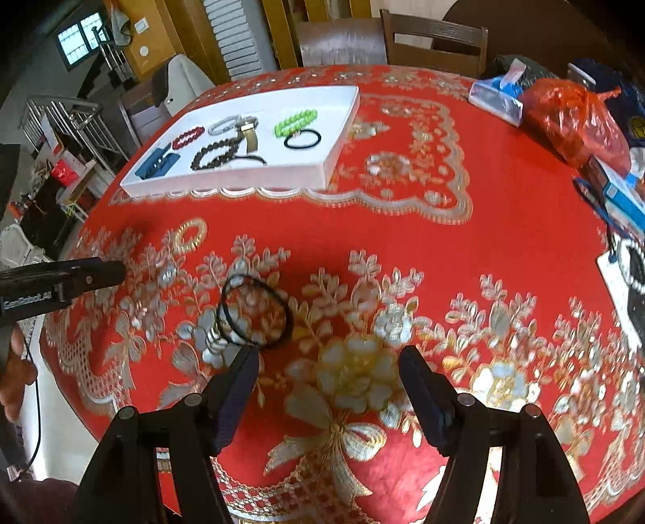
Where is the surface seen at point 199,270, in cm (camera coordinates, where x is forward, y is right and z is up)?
(20.3, -11.2, 1.4)

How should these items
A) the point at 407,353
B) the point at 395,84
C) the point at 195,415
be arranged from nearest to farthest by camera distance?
the point at 195,415 → the point at 407,353 → the point at 395,84

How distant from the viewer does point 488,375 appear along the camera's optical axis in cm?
13.3

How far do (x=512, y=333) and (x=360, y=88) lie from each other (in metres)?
0.439

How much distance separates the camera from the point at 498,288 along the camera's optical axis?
0.158 m

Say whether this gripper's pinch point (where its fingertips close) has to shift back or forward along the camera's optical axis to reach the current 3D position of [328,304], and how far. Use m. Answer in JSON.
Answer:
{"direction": "forward", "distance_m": 0.043}

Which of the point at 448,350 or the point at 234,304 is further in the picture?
the point at 234,304

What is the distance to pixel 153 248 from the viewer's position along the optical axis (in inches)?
8.95

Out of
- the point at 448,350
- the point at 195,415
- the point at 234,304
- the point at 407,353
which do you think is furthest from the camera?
the point at 234,304

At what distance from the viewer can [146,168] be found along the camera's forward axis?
0.281 meters

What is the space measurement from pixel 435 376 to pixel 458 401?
0.052ft

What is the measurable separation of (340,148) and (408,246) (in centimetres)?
13.9

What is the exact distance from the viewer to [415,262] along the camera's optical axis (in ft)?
0.582

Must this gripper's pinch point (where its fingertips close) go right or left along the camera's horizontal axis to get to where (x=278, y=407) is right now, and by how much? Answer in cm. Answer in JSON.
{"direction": "left", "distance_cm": 3.1}

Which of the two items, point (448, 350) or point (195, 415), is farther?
point (448, 350)

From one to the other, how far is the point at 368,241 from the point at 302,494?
190mm

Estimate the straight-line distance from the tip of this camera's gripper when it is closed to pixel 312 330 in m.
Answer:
0.038

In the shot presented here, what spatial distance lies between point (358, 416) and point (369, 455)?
2.7 cm

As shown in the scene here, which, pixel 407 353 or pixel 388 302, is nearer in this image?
pixel 407 353

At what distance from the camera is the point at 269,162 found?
25.3 centimetres

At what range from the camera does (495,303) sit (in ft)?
0.505

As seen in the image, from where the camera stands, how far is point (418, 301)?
0.164 meters

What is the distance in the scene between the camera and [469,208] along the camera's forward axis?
7.61 inches

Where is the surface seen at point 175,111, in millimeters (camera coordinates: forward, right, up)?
(695, -619, 722)

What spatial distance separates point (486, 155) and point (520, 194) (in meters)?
0.069

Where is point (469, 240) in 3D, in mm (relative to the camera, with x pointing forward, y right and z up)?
(179, 119, 38)

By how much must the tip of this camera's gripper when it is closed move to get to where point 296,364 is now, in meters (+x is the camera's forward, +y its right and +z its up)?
(0.028, -0.020, -0.015)
